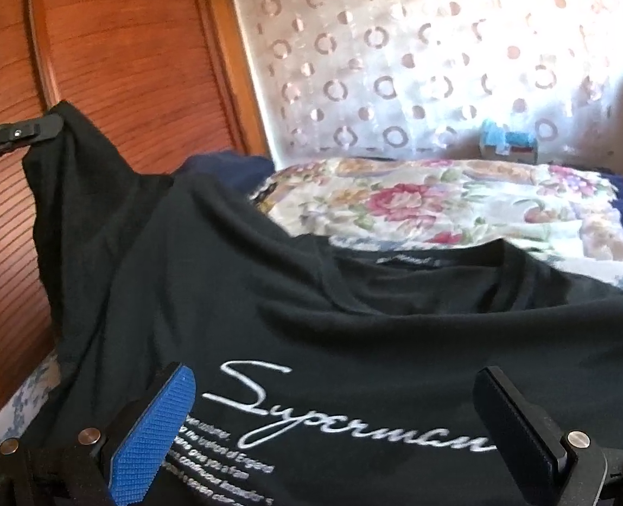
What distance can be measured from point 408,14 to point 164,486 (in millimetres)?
2060

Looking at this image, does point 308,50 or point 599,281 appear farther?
point 308,50

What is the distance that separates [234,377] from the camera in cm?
23.0

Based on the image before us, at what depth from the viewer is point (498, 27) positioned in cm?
127.6

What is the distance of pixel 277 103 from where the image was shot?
2116mm

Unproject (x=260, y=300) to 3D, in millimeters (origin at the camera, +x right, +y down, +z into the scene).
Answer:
(-44, 41, 284)

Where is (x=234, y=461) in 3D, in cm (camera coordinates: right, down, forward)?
(-4.9, 12.5, 17.1)

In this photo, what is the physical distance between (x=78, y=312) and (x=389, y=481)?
271mm

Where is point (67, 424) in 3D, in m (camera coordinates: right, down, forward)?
(-0.212, 0.140, 0.200)

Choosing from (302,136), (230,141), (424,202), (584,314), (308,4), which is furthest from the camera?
(302,136)

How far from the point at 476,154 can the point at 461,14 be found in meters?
0.844

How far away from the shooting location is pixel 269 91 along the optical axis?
2083 mm

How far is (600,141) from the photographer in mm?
1289

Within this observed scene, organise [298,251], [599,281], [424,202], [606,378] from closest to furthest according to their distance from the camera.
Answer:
[606,378] → [599,281] → [298,251] → [424,202]

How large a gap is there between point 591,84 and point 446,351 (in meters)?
1.975

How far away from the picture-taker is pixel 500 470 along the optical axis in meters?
0.121

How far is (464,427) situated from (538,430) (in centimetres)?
10.7

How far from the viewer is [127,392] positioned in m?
0.228

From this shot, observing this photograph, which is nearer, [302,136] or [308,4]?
[308,4]

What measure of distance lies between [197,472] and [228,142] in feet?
4.120

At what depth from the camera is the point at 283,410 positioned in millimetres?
197

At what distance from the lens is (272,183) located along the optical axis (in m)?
0.410
